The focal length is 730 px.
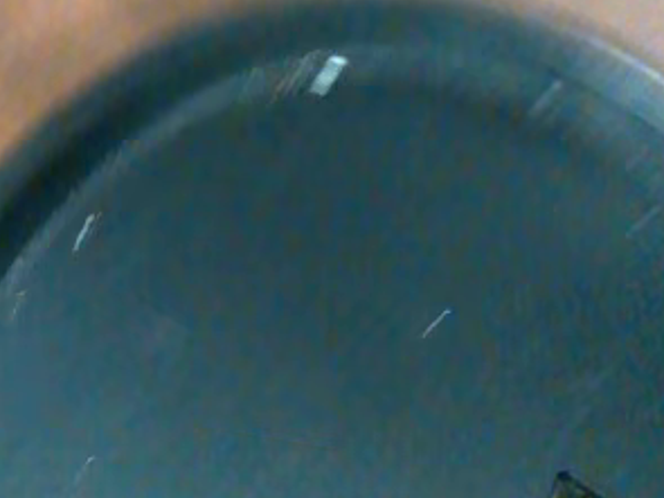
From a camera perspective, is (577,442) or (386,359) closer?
(386,359)

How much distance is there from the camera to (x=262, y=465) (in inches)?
7.99

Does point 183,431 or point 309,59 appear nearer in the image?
point 183,431

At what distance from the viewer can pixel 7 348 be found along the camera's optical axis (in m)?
0.177

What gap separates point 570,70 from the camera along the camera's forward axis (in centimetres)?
28.4

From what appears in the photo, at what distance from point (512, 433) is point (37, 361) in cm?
15.1

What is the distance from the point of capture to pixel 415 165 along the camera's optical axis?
256 mm

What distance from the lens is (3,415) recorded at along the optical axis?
17.3 cm

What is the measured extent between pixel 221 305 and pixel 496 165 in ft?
0.386

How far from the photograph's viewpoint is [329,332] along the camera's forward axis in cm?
22.4

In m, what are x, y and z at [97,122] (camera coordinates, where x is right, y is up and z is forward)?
(-0.064, 0.035, 0.193)

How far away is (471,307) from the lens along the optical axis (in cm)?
25.1

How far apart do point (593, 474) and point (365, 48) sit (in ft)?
0.521

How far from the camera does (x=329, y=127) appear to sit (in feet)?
0.796

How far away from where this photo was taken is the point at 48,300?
18.5 cm

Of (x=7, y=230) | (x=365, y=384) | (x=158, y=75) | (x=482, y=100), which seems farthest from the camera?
(x=482, y=100)

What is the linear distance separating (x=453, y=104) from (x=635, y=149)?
79 millimetres

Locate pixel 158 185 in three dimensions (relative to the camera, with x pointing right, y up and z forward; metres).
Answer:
(-0.051, 0.018, 0.208)

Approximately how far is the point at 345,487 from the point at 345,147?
106mm

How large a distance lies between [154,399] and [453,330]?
0.102 m

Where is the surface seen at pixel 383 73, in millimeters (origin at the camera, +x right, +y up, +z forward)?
(16, 60, 257)

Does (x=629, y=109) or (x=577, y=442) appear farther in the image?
(x=629, y=109)

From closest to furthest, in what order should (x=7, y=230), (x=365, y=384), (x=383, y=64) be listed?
1. (x=7, y=230)
2. (x=365, y=384)
3. (x=383, y=64)
